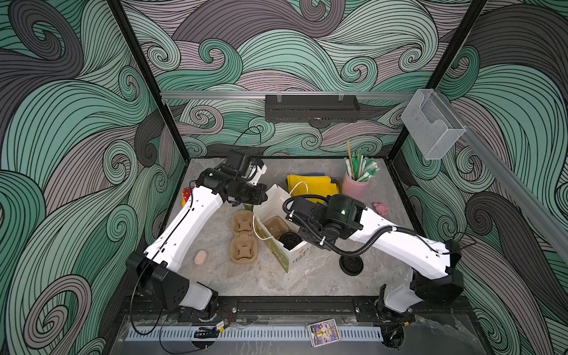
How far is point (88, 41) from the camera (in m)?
0.635
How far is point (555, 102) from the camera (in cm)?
52.8
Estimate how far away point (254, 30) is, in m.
0.793
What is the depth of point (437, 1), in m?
0.730
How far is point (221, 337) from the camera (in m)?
0.703
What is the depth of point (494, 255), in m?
0.681
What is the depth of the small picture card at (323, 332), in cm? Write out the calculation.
Physical span ≈ 9.7 cm
Edges: (309, 336), (337, 328)
Apparent span = sqrt((337 - 309)^2 + (336 - 328)^2) = 29 px
Focal length ≈ 220 px
Depth = focal length * physical span / apparent span = 220 * 9.7 / 29 = 73.6 cm
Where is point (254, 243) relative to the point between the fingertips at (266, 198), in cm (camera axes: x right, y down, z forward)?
-5.5, 19.0, 9.5
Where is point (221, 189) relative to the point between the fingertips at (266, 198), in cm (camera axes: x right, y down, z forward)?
-9.1, -4.8, -25.1
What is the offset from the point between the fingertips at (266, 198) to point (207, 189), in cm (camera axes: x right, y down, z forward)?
-12.3, -4.8, -25.8
